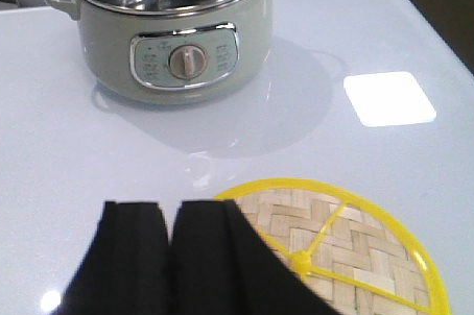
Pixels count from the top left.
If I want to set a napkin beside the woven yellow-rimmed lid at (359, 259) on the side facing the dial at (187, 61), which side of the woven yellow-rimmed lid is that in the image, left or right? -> Left.
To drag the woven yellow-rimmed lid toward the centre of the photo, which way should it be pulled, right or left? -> Left.
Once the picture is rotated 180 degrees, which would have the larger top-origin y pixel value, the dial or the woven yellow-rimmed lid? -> The dial.
